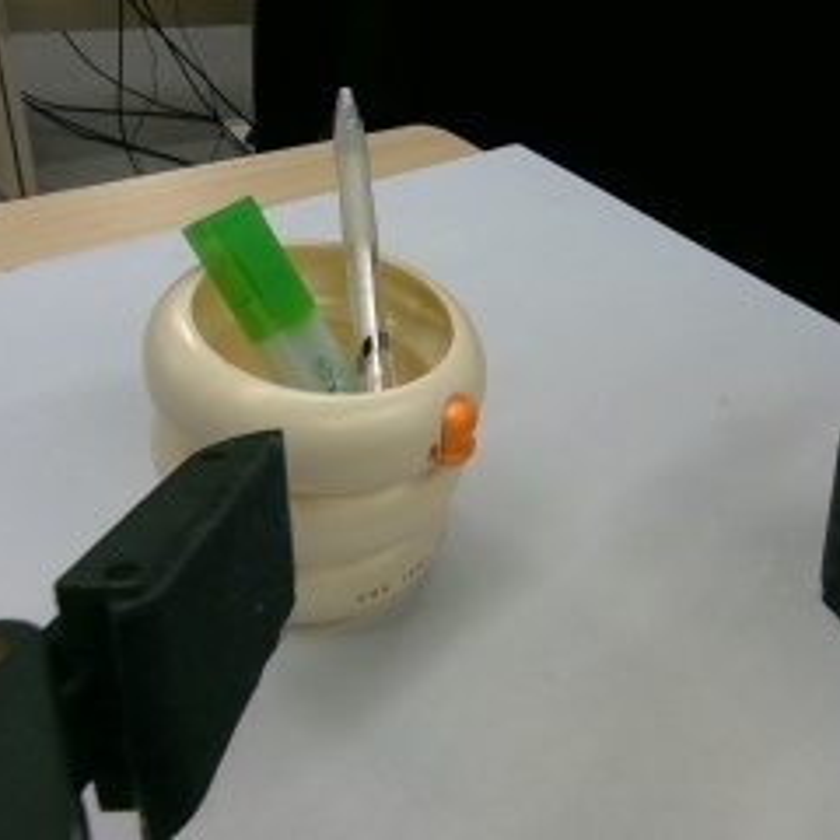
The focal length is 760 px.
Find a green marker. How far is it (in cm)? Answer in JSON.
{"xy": [267, 285], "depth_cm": 22.8}
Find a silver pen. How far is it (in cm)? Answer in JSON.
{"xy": [358, 218], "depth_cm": 24.6}
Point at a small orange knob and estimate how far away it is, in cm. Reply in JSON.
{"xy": [453, 421], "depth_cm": 21.4}
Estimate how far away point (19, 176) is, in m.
1.55
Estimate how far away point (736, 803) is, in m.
0.25
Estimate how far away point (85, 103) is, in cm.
191.9
